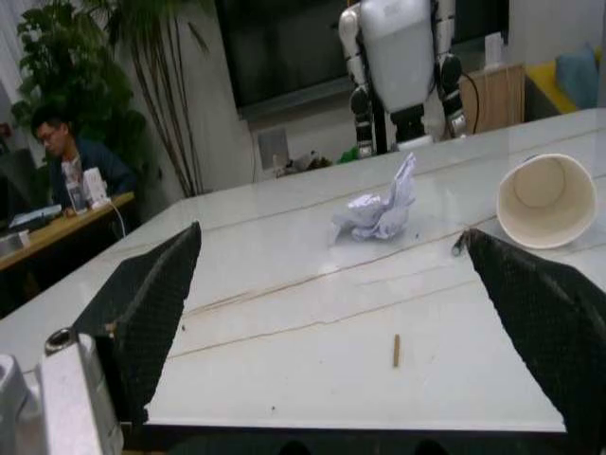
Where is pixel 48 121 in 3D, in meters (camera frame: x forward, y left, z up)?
(1.975, 1.609, 0.523)

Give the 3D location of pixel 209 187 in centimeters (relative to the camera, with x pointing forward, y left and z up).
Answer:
(289.0, 83.2, 30.0)

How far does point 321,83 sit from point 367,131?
4.478 feet

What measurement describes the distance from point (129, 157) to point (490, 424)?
3030 millimetres

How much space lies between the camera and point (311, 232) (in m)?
0.593

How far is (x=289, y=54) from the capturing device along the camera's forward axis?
233.7cm

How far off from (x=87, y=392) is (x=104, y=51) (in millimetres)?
2651

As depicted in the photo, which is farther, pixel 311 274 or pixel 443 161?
pixel 443 161

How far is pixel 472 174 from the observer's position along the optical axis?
2.017 ft

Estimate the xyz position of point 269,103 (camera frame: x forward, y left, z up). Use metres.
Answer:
(2.450, 0.232, 0.751)

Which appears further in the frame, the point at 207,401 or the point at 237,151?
the point at 237,151

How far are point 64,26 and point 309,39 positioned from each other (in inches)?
73.37

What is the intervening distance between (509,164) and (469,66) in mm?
1826

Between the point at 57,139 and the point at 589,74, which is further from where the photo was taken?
the point at 57,139

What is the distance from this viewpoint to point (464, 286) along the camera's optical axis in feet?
1.133

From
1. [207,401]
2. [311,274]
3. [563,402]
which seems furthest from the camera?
[311,274]

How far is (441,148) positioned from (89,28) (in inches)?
91.08

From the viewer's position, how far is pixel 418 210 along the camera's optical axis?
54.6 centimetres

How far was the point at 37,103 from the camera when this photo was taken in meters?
2.451

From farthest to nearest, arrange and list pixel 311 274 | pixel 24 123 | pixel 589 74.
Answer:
1. pixel 24 123
2. pixel 589 74
3. pixel 311 274

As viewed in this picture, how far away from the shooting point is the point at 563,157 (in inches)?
13.07

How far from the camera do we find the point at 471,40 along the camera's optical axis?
203.0 centimetres

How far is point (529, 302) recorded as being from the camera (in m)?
0.088
